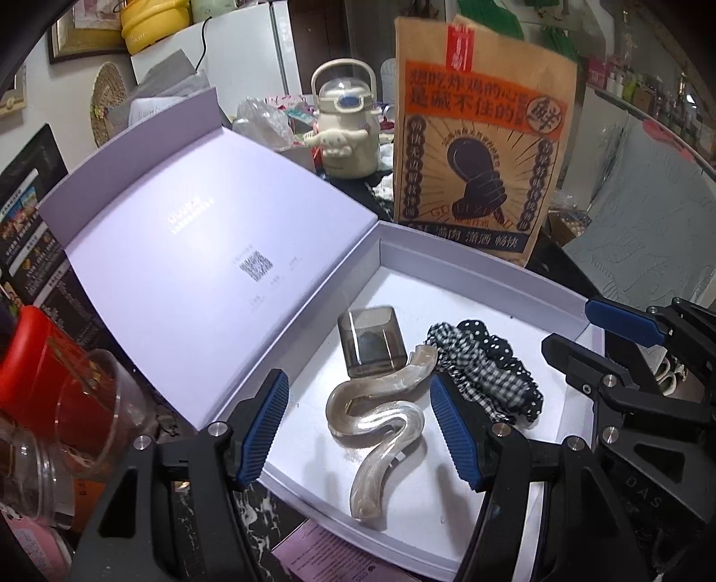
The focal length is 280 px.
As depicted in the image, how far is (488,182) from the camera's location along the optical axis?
203mm

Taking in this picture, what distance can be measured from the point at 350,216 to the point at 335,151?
18.3cm

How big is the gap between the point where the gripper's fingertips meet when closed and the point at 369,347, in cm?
5.8

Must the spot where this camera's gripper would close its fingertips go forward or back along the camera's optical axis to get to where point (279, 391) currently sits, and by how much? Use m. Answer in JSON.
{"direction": "back", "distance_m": 0.026}

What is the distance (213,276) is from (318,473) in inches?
6.24

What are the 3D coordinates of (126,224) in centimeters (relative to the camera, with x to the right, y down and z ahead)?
(-19.9, -6.8, 16.7)

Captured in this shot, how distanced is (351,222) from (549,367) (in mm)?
219

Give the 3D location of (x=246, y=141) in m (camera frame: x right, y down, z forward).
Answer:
(-0.118, -0.172, 0.240)

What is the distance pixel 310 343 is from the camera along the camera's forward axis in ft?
0.70

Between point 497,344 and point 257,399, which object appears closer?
point 257,399

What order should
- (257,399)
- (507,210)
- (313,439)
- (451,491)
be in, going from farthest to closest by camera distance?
(507,210), (313,439), (451,491), (257,399)

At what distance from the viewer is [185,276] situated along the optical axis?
6.65 inches

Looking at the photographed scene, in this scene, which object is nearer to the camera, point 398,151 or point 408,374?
point 408,374

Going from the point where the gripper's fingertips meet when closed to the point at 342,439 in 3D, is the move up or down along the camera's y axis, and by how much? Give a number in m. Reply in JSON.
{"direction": "down", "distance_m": 0.064}

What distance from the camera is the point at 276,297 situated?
0.18m

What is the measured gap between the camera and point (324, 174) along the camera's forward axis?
424 mm

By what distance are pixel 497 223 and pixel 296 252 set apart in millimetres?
186

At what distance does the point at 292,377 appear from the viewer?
20.7 centimetres

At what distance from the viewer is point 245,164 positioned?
0.739 ft

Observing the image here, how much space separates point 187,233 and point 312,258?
104mm

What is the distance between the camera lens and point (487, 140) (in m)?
0.17

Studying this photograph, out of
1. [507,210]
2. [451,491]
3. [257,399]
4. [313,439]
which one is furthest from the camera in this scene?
[507,210]

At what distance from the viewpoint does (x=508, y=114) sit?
15.1 centimetres

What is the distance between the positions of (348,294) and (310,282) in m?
0.05

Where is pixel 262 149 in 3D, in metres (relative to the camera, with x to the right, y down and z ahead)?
(-0.097, -0.159, 0.240)

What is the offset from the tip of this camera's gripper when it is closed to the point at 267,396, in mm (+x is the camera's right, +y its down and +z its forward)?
(-33, 0, -37)

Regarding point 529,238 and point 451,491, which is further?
point 529,238
